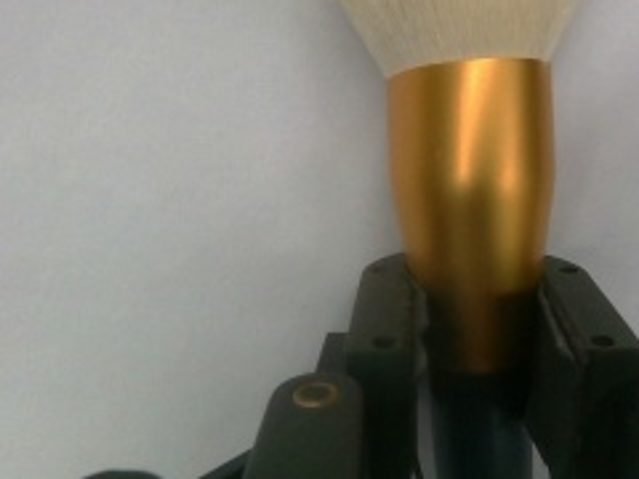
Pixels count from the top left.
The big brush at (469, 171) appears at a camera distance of 0.07 m.
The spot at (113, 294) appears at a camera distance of 0.11 m.
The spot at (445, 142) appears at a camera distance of 0.07 m.
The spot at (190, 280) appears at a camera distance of 0.11 m.
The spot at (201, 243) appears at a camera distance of 0.11 m.
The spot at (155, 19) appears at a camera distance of 0.11 m.
